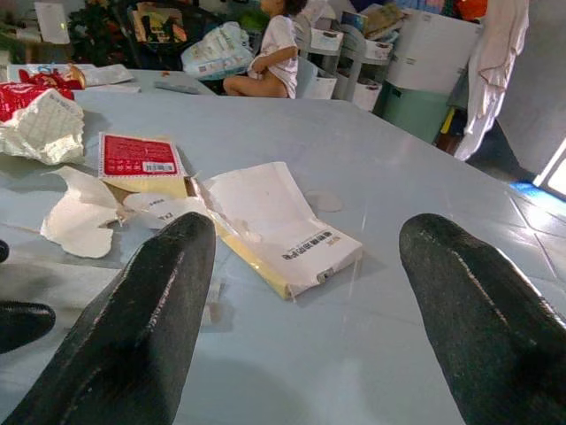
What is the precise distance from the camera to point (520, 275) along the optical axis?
0.069m

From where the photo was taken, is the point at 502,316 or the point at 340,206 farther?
the point at 340,206

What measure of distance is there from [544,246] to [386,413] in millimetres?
365

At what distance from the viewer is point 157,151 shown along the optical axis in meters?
0.428

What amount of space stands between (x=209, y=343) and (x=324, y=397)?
81mm

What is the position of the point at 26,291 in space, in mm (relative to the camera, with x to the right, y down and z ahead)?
(-165, 54, 230)

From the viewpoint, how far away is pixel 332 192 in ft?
1.510

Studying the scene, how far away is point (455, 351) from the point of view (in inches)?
2.94

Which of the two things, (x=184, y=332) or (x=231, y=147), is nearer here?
(x=184, y=332)

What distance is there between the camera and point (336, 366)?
242 mm

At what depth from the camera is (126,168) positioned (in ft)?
1.253

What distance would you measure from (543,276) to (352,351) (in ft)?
0.909

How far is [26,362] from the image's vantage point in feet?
0.662

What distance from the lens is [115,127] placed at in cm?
49.1

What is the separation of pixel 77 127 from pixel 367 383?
43.3 centimetres

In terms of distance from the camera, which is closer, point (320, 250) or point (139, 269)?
point (139, 269)

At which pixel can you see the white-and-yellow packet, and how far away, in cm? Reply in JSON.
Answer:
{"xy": [275, 221], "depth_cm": 36.4}

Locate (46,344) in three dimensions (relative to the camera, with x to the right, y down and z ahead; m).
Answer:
(-0.140, 0.081, 0.213)
